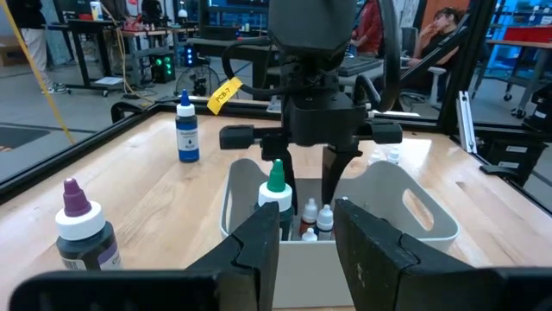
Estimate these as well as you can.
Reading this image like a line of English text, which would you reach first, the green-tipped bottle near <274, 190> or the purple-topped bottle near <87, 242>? the purple-topped bottle
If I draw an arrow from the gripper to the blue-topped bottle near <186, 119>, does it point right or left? left
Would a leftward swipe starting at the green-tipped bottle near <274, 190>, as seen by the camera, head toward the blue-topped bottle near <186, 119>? yes
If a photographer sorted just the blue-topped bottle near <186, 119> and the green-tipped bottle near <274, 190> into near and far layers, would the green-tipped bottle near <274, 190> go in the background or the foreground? the foreground
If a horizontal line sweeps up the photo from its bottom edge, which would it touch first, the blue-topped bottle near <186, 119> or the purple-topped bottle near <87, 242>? the purple-topped bottle
